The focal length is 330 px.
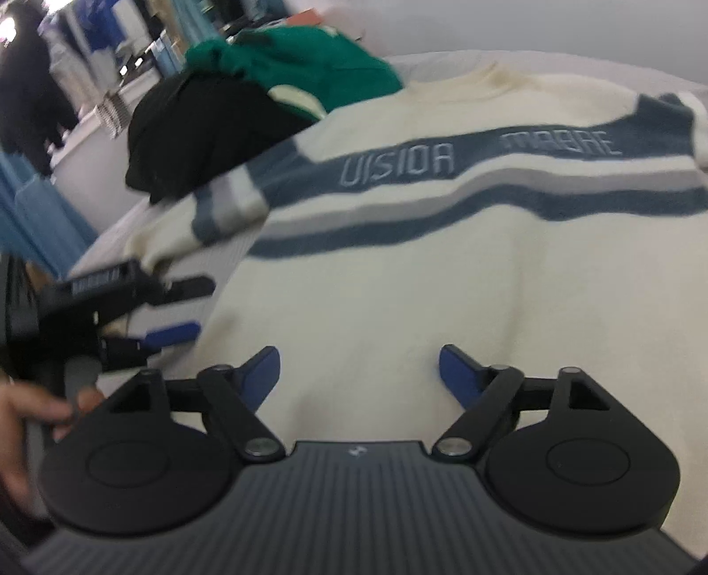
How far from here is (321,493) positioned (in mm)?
45

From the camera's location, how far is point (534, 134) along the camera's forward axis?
282 mm

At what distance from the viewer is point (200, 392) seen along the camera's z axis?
8.0cm

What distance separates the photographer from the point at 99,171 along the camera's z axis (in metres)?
1.439

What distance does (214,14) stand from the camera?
1.157 meters

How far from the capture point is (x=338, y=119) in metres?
0.423

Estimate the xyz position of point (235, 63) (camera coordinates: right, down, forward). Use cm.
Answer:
(-19.4, -33.3, 41.5)

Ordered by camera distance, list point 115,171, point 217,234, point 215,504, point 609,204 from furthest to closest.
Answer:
point 115,171
point 217,234
point 609,204
point 215,504

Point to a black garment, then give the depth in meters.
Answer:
(199, 133), 0.427 meters

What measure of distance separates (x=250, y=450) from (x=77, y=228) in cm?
198.9

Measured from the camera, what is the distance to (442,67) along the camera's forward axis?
543 millimetres

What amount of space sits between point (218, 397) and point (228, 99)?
0.491 metres

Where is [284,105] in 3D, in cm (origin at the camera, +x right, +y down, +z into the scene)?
(-11.0, -25.5, 43.8)

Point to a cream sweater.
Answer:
(398, 288)

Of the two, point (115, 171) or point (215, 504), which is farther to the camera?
point (115, 171)

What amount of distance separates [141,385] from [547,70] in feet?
2.114

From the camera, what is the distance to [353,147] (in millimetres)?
375

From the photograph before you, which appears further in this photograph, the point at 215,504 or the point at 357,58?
the point at 357,58

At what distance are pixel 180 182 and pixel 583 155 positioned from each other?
0.535 metres
